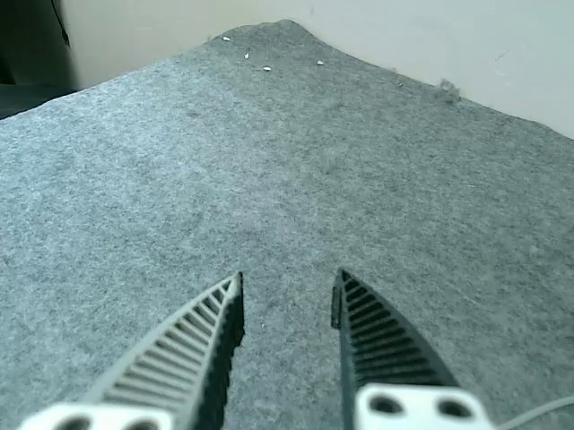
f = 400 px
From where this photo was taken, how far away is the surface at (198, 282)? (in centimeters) The camera is 24.7 cm from the surface at (198, 282).
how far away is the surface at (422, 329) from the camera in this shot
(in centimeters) Looks like 23.4 cm.
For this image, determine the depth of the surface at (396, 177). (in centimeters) Estimated at 31.2 cm.
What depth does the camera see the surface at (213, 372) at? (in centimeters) About 9.4 cm from the camera.
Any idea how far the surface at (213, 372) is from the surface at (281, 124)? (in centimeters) 28.0 cm
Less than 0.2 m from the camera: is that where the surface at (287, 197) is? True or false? False
